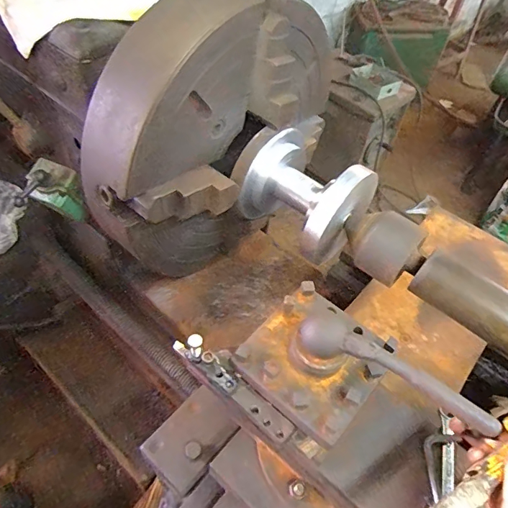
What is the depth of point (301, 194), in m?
0.584
